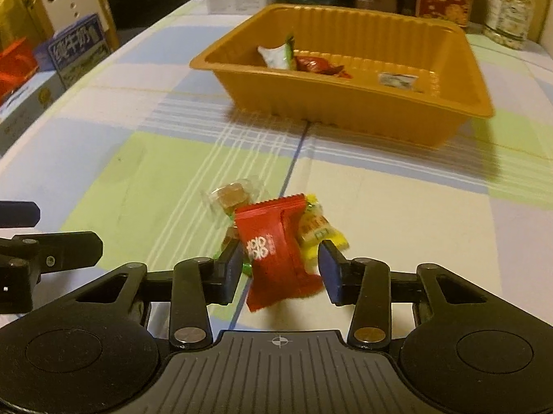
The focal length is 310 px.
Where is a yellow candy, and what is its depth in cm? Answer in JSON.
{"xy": [319, 228], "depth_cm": 19.8}
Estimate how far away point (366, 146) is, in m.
0.268
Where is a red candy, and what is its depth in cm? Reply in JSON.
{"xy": [315, 64], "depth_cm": 31.7}
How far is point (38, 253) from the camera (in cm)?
10.3
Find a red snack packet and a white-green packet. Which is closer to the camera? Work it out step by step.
Red snack packet: pixel (276, 250), depth: about 16.9 cm
White-green packet: pixel (276, 54), depth: about 32.4 cm
Comparison: 16.9 < 32.4
Answer: red snack packet
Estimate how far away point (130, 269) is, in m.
0.083
